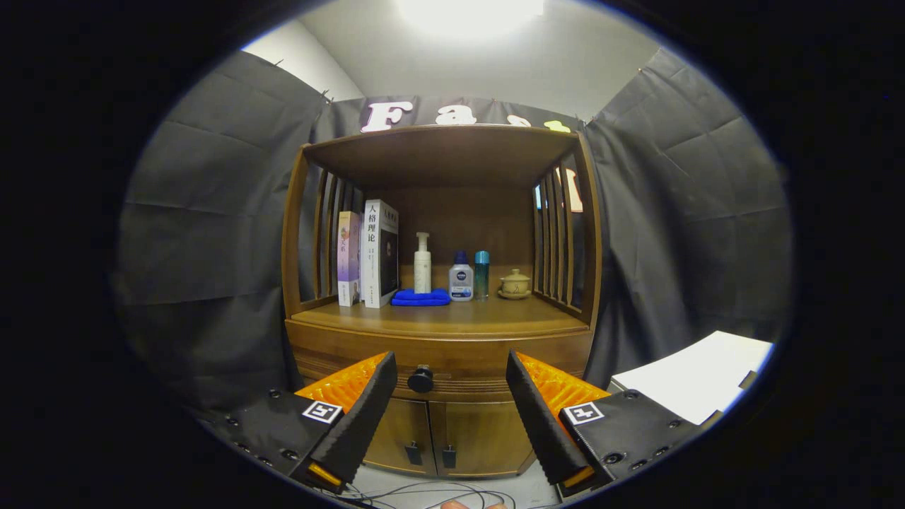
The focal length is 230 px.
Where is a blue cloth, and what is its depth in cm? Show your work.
Location: (406, 297)
Edges: (393, 297), (449, 297)
Apparent size = 449 − 393 = 56 px
Physical size ≈ 12.8 cm
Distance = focal length × physical size / apparent size = 230 × 12.8 / 56 = 52.6 cm
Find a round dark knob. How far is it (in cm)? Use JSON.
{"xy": [422, 377], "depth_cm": 28.2}
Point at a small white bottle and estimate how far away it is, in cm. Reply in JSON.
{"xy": [460, 273], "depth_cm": 56.5}
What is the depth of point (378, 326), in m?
0.35
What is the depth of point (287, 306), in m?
0.34
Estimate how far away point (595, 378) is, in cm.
86.9
